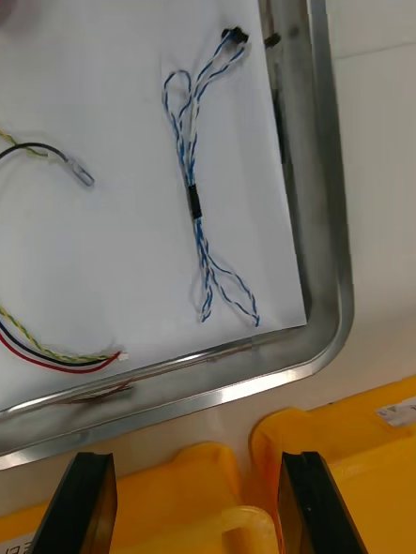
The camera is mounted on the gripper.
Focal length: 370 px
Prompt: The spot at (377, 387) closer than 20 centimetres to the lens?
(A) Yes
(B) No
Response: (B) No

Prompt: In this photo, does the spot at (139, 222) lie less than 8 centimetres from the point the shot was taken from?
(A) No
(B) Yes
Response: (A) No

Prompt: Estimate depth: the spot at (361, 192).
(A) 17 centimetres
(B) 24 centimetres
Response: (B) 24 centimetres

